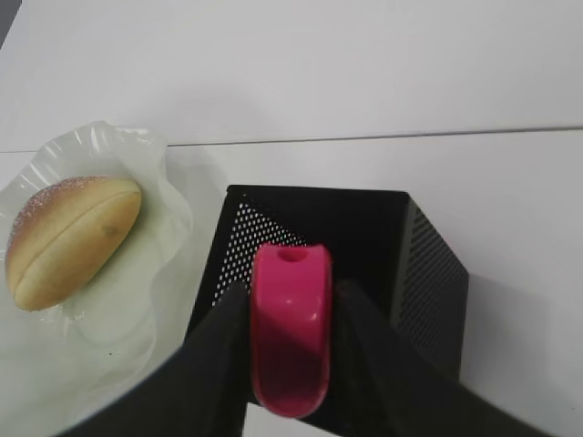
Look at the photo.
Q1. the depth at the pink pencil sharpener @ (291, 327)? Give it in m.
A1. 0.104 meters

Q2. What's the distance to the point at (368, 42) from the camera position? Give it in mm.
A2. 306 millimeters

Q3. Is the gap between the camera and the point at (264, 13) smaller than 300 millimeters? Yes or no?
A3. No

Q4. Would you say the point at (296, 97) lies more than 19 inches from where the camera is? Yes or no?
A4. No

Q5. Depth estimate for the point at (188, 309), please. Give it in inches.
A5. 11.6 inches

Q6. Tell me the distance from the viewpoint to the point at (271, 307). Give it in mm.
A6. 104 millimeters

